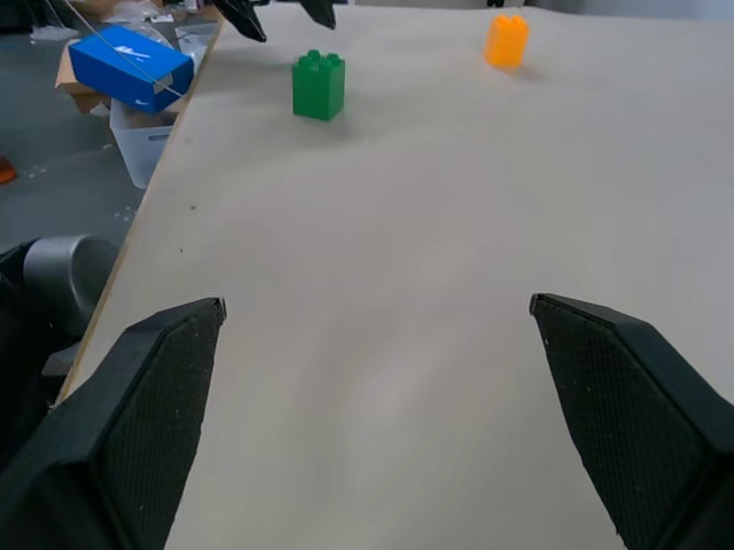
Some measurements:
Query: how wide the green cube is? Round it.
Result: approx. 4 centimeters
Query: What's the range from the camera to the green cube? Round it.
Result: approx. 33 centimeters
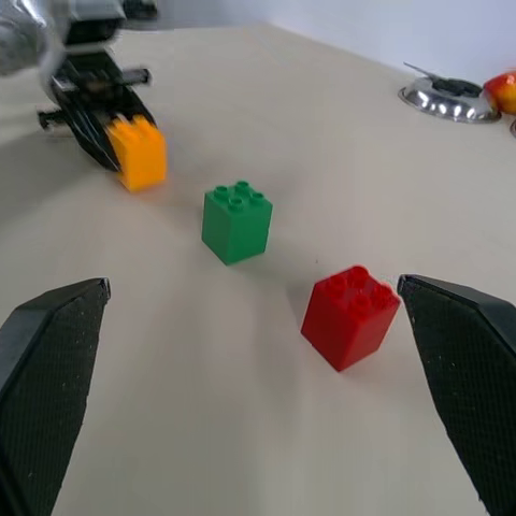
Query: how wide the red cube is? Round it.
Result: approx. 5 centimeters
Query: What's the range from the camera to the red cube? Round it.
Result: approx. 19 centimeters
